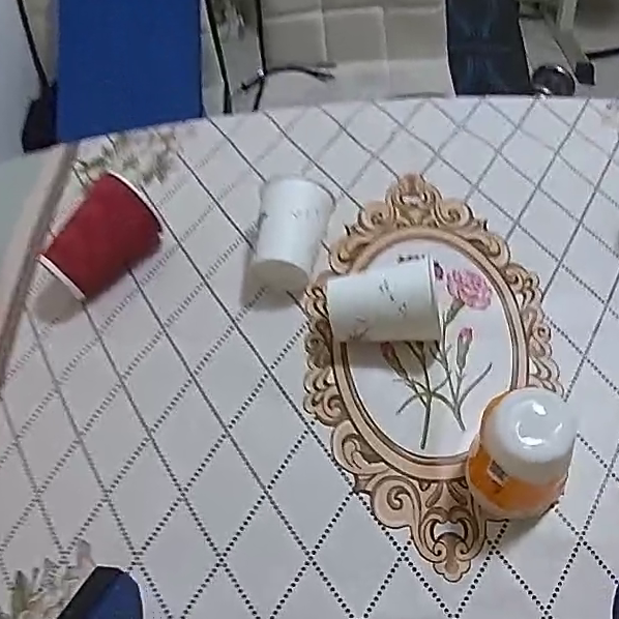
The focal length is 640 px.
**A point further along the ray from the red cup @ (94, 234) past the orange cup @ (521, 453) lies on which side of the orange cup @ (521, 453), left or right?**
Right.

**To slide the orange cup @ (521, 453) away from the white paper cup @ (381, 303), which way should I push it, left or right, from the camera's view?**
Right.

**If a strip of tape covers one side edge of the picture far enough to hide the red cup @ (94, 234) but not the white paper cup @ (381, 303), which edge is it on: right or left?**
Left.

